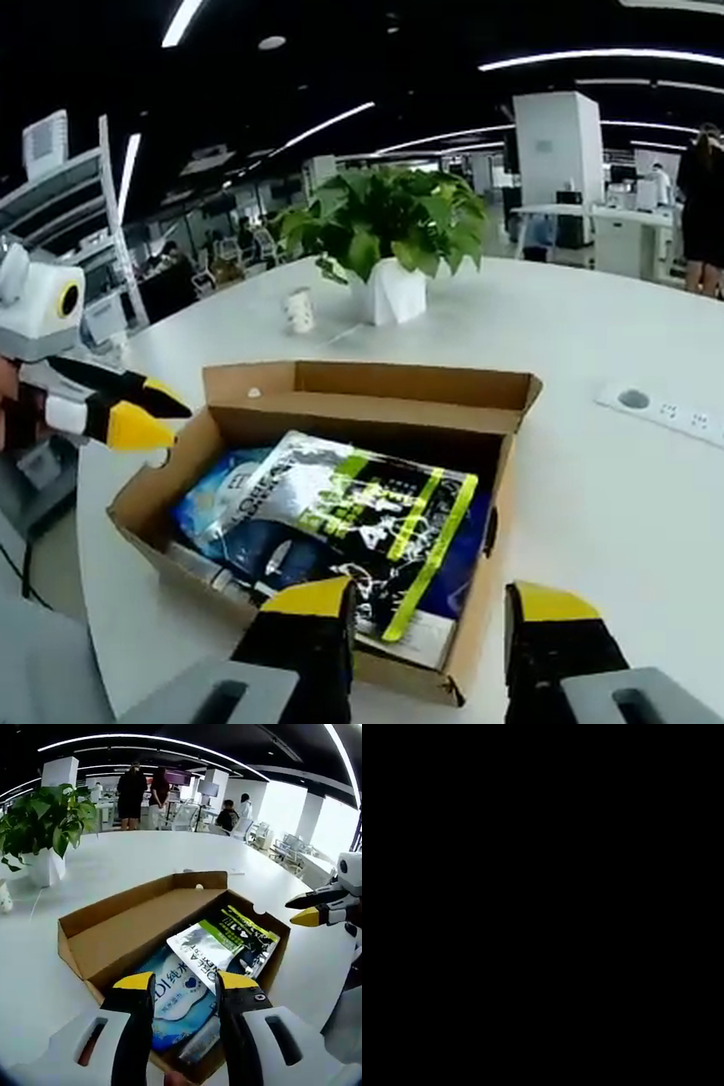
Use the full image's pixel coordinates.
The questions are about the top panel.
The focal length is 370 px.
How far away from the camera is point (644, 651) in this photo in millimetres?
118

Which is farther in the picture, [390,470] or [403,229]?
[403,229]

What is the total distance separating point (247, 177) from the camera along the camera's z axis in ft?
18.977

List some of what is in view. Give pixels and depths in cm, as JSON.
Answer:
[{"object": "dark pouch", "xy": [362, 512], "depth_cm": 20.8}, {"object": "power strip", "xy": [711, 430], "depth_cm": 25.6}]

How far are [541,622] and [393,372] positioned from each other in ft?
1.169

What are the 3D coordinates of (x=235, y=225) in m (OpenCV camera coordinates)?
(-2.247, -2.391, 5.888)

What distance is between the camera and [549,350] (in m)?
0.483

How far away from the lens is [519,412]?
333 mm

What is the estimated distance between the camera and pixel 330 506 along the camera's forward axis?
21.6 centimetres

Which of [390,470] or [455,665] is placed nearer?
[455,665]

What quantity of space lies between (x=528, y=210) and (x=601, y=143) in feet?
8.667

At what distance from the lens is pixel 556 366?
435 mm

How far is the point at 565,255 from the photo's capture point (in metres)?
3.781

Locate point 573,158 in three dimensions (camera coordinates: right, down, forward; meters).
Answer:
(2.768, -3.036, 4.009)

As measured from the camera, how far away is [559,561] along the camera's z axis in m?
0.204

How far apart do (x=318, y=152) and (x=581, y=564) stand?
6.957 m

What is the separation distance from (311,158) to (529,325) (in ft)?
21.730

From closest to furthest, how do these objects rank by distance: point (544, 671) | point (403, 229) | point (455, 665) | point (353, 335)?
point (544, 671)
point (455, 665)
point (403, 229)
point (353, 335)
